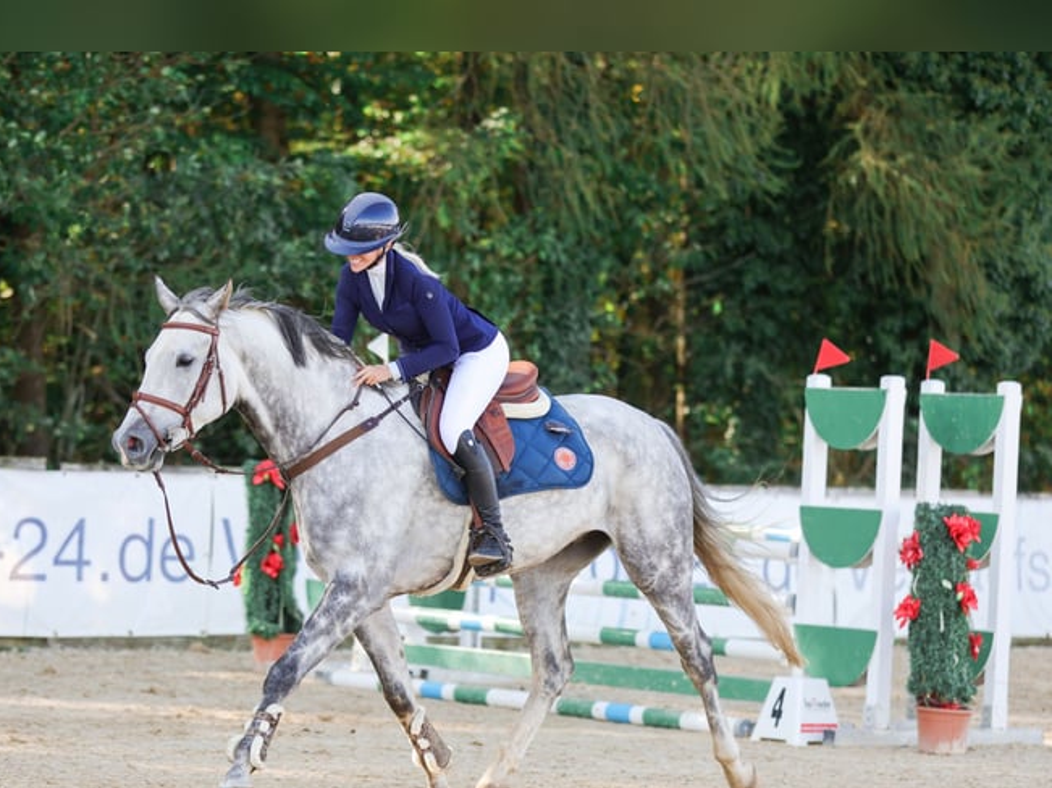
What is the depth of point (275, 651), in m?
24.297
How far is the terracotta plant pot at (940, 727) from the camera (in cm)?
1857.8
